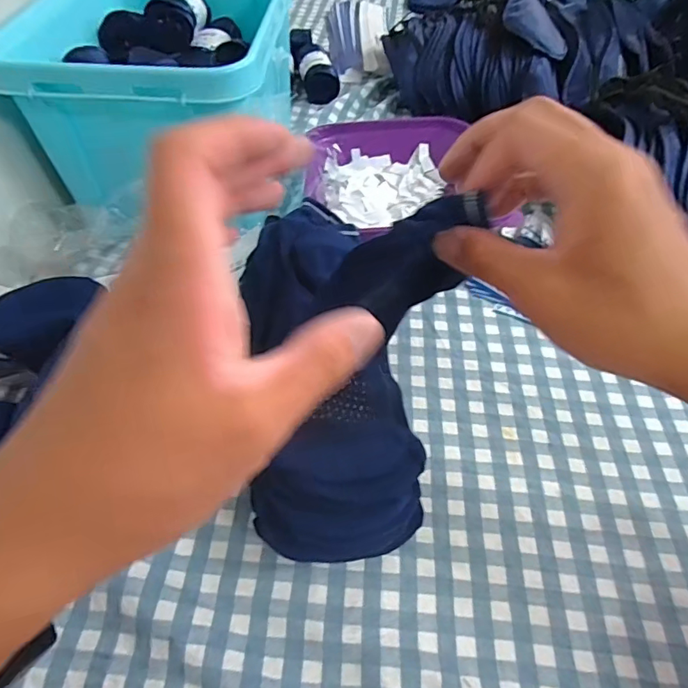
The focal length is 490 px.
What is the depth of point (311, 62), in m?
0.62
